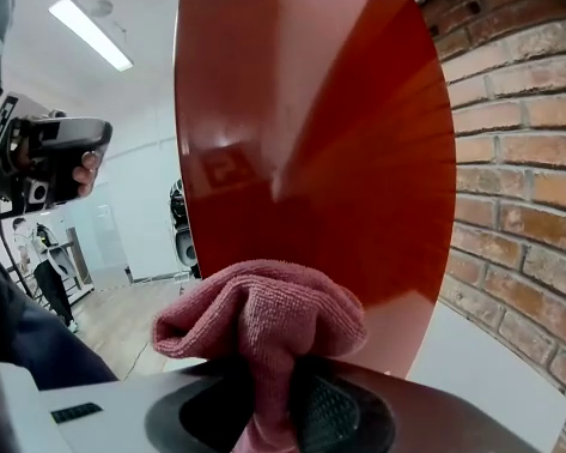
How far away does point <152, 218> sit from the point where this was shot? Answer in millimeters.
Close to 2256 mm.
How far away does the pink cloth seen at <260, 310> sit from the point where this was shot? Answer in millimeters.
Close to 75 mm.
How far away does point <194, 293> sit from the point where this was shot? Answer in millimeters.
Close to 82 mm.
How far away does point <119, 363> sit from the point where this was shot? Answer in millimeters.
Close to 931 mm.
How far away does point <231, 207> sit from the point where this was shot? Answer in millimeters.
Close to 95 mm.
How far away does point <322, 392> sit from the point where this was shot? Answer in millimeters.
Close to 56 mm.
